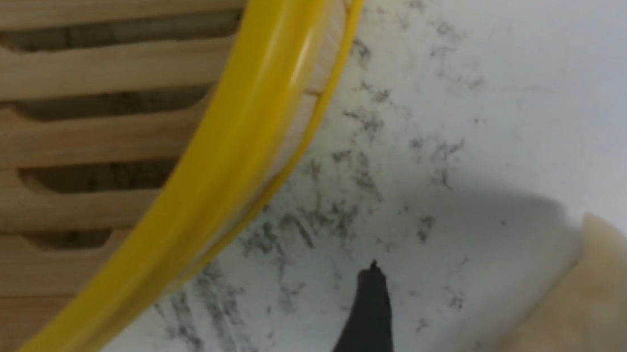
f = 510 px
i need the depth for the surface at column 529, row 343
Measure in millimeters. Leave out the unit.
123
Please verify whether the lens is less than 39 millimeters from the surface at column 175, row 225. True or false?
false
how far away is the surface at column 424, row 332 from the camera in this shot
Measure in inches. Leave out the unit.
5.1
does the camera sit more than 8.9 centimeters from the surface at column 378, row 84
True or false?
true
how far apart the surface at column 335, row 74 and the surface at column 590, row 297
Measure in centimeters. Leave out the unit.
7.9
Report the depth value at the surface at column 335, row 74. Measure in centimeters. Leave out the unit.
12.1
